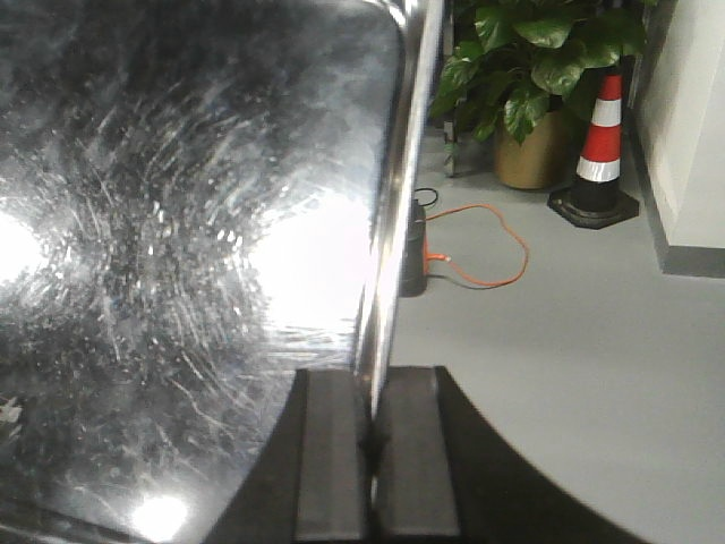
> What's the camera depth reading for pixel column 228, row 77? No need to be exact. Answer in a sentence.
The camera is 19 cm from pixel column 228, row 77.
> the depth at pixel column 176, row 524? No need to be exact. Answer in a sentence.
It's roughly 17 cm from the lens.
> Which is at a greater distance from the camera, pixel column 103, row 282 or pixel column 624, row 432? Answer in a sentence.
My answer is pixel column 624, row 432.
